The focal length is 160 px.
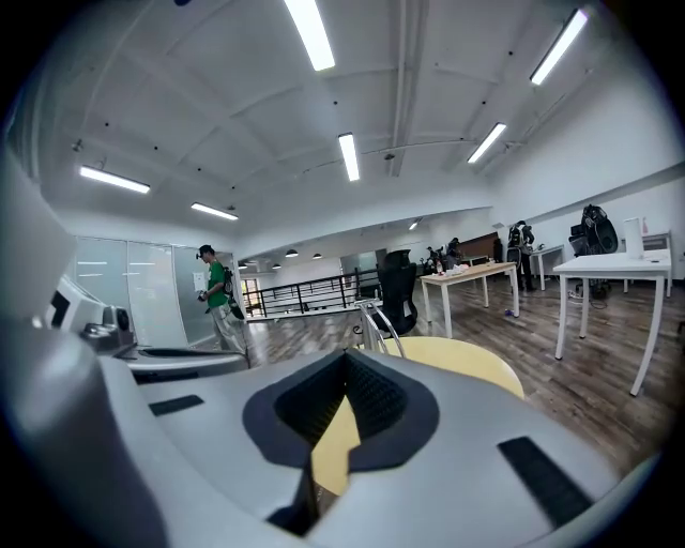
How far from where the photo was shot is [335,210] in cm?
435.1

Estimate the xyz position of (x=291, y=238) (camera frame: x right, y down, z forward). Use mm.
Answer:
(-1553, -932, 4633)

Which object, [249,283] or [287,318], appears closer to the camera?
[287,318]

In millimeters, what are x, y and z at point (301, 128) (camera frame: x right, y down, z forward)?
(-795, -2627, 2404)

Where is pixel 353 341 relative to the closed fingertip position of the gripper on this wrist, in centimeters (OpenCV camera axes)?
(15.5, 103.6, 219.0)

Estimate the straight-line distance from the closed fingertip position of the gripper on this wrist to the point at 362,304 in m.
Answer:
0.233

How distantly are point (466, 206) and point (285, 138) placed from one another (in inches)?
186.10

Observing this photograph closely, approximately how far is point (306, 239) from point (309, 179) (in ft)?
5.486

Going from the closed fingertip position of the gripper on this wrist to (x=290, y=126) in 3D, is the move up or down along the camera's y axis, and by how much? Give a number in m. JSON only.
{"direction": "up", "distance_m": 2.661}

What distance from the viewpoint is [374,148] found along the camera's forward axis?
10.115 ft

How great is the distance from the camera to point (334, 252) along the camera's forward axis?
5449 millimetres

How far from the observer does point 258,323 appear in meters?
4.470

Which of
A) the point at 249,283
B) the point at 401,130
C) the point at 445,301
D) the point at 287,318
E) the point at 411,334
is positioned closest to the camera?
the point at 445,301

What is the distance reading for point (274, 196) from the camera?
14.750 ft

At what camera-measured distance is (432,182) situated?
383.2 cm

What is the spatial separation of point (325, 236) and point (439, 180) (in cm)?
359.2

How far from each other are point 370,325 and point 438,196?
479.3 cm

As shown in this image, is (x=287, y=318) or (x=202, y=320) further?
(x=287, y=318)

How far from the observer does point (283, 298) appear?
17.105 ft

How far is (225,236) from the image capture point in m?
4.595

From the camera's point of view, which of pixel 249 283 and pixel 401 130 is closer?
pixel 401 130

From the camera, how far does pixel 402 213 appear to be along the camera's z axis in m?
4.039

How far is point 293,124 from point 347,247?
406.2 centimetres

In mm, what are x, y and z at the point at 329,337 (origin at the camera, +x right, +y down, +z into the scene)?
(-253, 1172, 2639)

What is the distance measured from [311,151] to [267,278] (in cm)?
456.1

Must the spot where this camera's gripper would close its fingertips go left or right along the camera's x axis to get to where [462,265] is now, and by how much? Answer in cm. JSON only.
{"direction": "right", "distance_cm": 170.7}

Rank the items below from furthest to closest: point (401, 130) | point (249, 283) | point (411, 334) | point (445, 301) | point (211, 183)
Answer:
1. point (249, 283)
2. point (211, 183)
3. point (401, 130)
4. point (411, 334)
5. point (445, 301)
